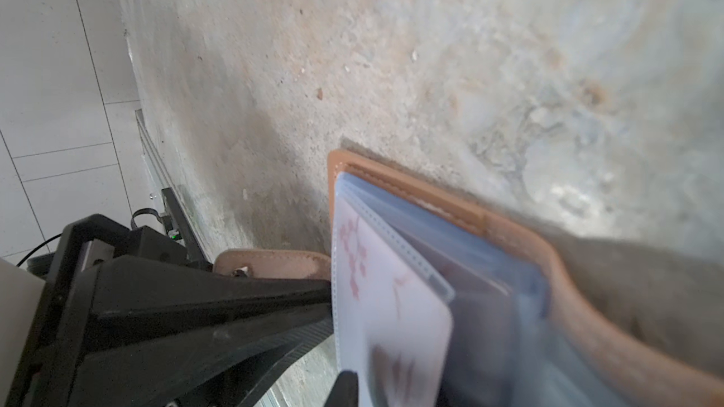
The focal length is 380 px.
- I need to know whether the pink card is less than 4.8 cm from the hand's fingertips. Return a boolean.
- true
